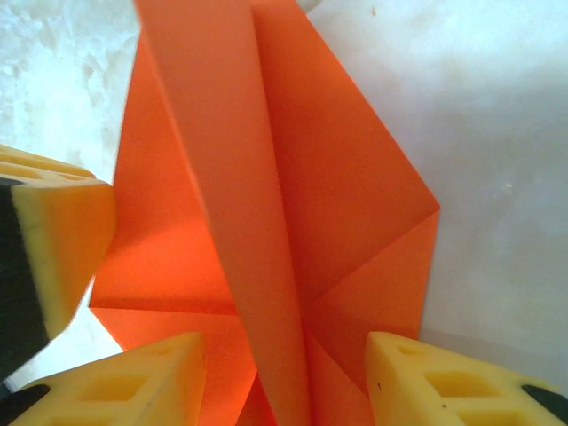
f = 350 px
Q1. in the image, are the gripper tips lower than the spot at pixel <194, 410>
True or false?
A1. false

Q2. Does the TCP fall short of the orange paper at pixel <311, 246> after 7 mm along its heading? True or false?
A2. true

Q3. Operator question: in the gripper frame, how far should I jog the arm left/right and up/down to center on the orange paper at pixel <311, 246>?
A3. right: 7 mm; up: 21 mm

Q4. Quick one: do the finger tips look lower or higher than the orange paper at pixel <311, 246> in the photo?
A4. lower

